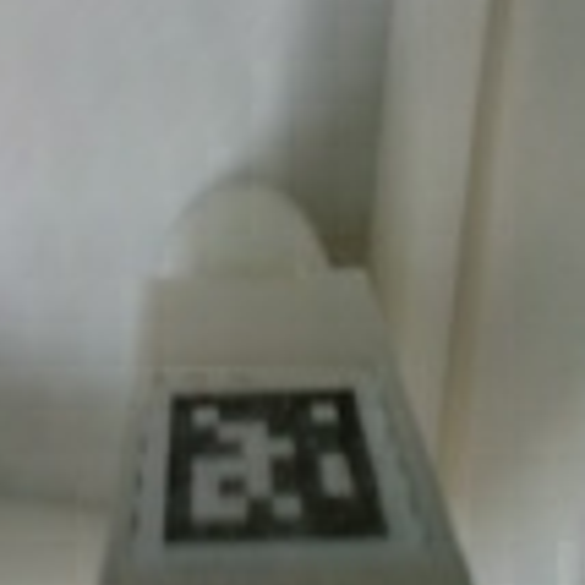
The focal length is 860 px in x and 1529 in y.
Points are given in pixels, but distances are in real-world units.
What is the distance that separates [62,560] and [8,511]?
0.042ft

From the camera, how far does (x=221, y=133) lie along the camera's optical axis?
0.14m

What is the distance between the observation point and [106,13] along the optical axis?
0.13 metres

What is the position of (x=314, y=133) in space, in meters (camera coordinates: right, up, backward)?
(0.004, 0.015, -0.141)

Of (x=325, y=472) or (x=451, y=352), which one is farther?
(x=451, y=352)

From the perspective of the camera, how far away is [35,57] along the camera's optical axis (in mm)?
133

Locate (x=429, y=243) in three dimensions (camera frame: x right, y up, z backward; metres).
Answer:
(0.018, 0.004, -0.119)

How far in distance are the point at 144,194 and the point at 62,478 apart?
0.03 metres

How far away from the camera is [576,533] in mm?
127

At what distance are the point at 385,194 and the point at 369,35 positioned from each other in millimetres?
15

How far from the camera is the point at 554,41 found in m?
0.12

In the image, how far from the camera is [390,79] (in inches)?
5.46

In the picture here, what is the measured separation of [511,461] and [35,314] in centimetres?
7.5

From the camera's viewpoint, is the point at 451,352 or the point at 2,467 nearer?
the point at 451,352

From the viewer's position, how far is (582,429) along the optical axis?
0.409ft

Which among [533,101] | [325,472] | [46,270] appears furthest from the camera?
[46,270]

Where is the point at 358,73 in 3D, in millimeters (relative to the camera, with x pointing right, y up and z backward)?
(11, 20, -140)

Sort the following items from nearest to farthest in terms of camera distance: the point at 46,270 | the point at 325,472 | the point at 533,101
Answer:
1. the point at 325,472
2. the point at 533,101
3. the point at 46,270

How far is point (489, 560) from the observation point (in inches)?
5.00

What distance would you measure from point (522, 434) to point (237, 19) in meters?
0.06

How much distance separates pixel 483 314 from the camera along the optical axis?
12.1cm

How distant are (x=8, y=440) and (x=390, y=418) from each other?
0.08m

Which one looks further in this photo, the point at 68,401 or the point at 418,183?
the point at 68,401
